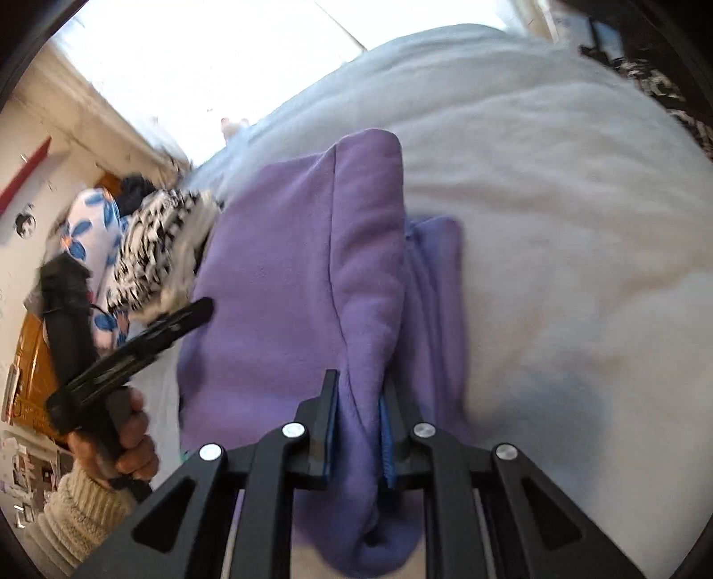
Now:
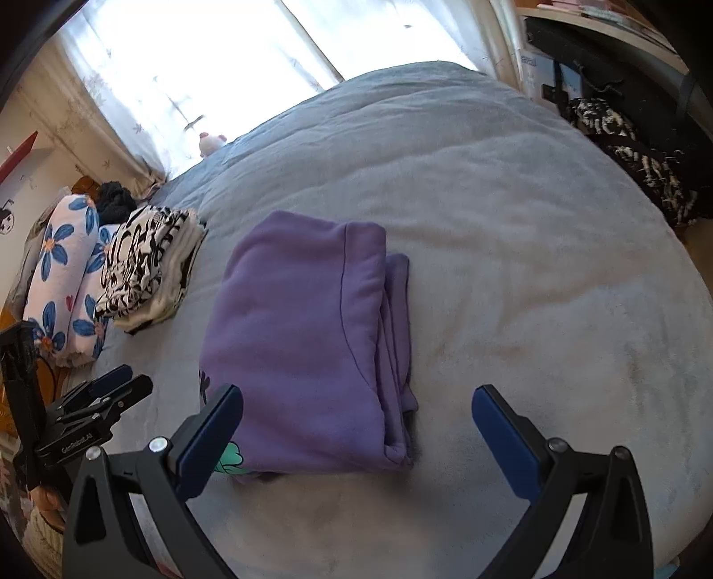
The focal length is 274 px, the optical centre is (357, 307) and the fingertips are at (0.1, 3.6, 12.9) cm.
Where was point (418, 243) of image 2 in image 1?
[473, 205]
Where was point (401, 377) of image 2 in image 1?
[450, 396]
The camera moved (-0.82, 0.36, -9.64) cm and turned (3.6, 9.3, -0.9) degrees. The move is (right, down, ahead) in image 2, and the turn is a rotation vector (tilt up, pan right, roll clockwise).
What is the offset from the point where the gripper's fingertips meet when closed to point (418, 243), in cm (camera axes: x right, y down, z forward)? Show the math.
In image 1: (473, 205)
Lens distortion: too large to triangulate
Estimated depth ≈ 34.2 cm
Right of the camera ≈ 7.9 cm
Down from the camera ≈ -8.2 cm
From the fingertips = (right, down, depth) - fingertips = (7.9, -8.2, 34.2) - (0.1, 3.6, 12.9) = (7.8, -11.8, 21.3) cm
Between the fingers? no
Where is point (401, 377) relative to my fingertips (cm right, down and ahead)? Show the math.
In image 1: (450, 396)
Lens distortion: too large to triangulate
Estimated depth ≈ 25.2 cm
Right of the camera ≈ 4.2 cm
Down from the camera ≈ 6.6 cm
From the fingertips = (right, down, depth) - fingertips = (4.2, 6.6, 25.2) - (0.1, 3.6, 12.9) = (4.1, 3.0, 12.3) cm
Between the fingers? no
